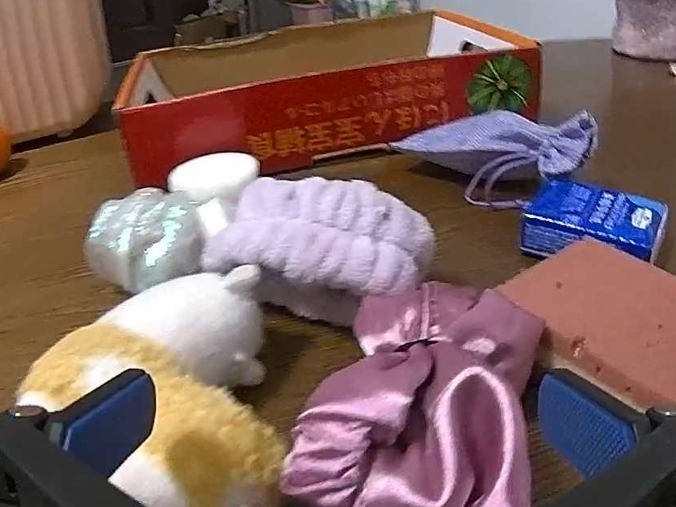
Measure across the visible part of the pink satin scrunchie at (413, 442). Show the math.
Real span ≈ 6.2 cm
Edge pixels: (311, 396), (525, 431)
Span in pixels = √((525 - 311)² + (431 - 396)²) = 217 px
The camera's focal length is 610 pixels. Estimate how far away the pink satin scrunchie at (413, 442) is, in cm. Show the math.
Depth = focal length × real span / span in pixels = 610 × 6.2 / 217 = 17.4 cm
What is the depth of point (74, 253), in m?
0.36
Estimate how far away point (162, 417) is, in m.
0.17
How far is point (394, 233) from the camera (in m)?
0.26
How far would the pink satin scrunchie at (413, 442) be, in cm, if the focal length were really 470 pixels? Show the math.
Depth = focal length × real span / span in pixels = 470 × 6.2 / 217 = 13.4 cm
